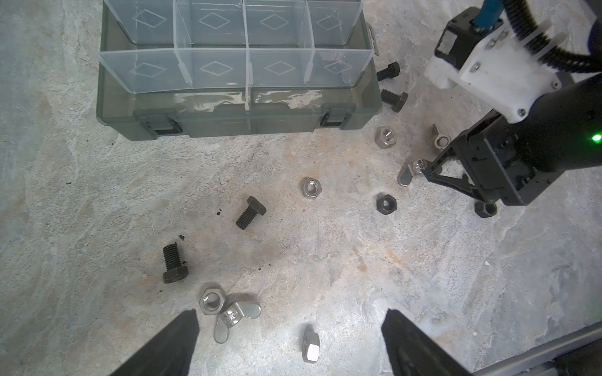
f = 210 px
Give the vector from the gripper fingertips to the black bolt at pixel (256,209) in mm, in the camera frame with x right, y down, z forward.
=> [-38, -40, 136]
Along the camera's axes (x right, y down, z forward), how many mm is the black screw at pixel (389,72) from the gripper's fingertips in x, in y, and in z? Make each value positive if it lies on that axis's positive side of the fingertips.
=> [142, -221, 207]
